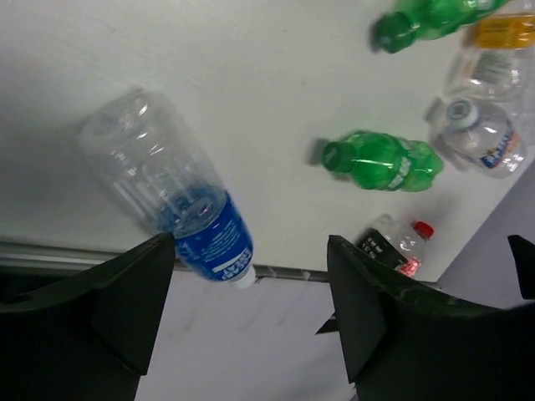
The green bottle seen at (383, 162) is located 22.9 centimeters from the end effector's fingertips.
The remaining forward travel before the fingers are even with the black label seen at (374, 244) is 16.8 centimeters.
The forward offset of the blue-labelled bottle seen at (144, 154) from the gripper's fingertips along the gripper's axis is 10.8 centimeters.
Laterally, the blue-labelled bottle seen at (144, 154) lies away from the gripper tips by 8.6 centimeters to the left.
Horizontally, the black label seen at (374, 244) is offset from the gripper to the right.
